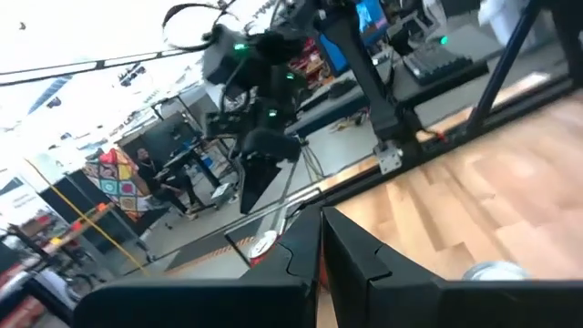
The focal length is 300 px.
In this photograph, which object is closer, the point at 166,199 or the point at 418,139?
the point at 418,139

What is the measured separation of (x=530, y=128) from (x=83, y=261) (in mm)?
4716

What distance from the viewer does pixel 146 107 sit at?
5052mm

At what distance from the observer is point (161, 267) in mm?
3597

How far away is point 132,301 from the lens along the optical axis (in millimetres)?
35

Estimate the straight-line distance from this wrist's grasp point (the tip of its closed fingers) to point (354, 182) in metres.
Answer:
0.689

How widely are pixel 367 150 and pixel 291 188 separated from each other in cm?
97.1

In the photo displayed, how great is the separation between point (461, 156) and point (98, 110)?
5.578 m

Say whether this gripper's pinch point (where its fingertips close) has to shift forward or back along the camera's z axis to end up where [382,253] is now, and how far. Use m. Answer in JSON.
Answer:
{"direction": "back", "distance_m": 0.041}

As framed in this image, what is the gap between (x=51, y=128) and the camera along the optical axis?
457.9cm

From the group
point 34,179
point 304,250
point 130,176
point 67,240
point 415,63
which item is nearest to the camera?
point 304,250

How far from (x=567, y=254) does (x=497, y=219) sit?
0.102m

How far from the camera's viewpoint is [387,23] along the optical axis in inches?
54.43

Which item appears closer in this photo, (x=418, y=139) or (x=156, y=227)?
(x=418, y=139)

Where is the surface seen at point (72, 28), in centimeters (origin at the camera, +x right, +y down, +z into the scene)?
(-242.3, -150.8, 318.9)

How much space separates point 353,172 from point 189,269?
2.815 metres

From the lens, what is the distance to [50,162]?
453.0cm

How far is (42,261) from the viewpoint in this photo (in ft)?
8.443

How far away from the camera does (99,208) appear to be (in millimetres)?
3868

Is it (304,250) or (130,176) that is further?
(130,176)

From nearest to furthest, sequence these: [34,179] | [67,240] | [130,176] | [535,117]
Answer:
1. [535,117]
2. [67,240]
3. [34,179]
4. [130,176]

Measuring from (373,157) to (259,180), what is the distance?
53.7cm

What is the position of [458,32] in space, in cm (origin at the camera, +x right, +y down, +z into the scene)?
(70.1, -57.2, 124.5)

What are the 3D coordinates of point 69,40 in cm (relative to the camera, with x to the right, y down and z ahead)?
(-247.1, -138.9, 321.3)

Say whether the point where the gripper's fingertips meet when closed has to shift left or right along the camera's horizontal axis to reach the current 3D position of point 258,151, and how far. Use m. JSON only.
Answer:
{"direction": "left", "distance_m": 0.049}

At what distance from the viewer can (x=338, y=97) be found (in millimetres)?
1153

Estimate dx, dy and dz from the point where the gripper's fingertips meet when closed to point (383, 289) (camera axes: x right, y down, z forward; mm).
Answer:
(6, 3, -57)
